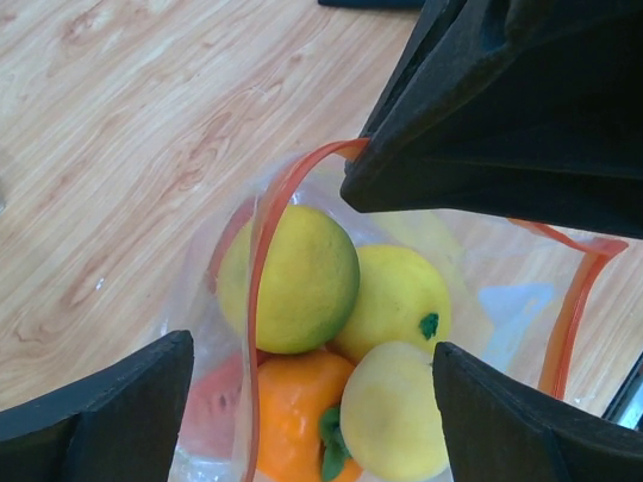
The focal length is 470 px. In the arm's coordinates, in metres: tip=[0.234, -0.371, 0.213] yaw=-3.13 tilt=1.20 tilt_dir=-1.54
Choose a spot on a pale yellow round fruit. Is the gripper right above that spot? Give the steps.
Pale yellow round fruit: at (392, 431)
Where the gripper would land: (318, 382)
Gap right in the image ≈ 0.033 m
Gap up in the image ≈ -0.023 m
Image right, in the arm's axes = (cos(yaw), sin(yaw)) = (cos(-3.13), sin(-3.13)) = (-1.000, -0.012)
Image up, in the arm's axes = (-sin(yaw), cos(yaw)) = (0.012, -1.000)
Move = gap right · image right + gap up · image up = 0.033 · (-1.000, -0.012) + (-0.023) · (0.012, -1.000) = (-0.033, 0.023) m
Goal = tip + move = (0.234, -0.371) + (-0.033, 0.023) = (0.201, -0.348) m
Length of the move = √((-0.033)² + 0.023²) = 0.040 m
Lined up (within 0.02 m)? 0.040 ≥ 0.02, so no
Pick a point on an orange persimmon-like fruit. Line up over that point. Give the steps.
Orange persimmon-like fruit: at (301, 387)
Where the gripper would land: (318, 382)
Gap right in the image ≈ -0.007 m
Gap up in the image ≈ -0.003 m
Image right, in the arm's axes = (cos(yaw), sin(yaw)) = (cos(-3.13), sin(-3.13)) = (-1.000, -0.012)
Image up, in the arm's axes = (-sin(yaw), cos(yaw)) = (0.012, -1.000)
Move = gap right · image right + gap up · image up = -0.007 · (-1.000, -0.012) + (-0.003) · (0.012, -1.000) = (0.007, 0.003) m
Goal = tip + move = (0.234, -0.371) + (0.007, 0.003) = (0.241, -0.368) m
Length of the move = √(0.007² + 0.003²) = 0.008 m
Lined up before moving (within 0.02 m)? 0.008 < 0.02, so yes
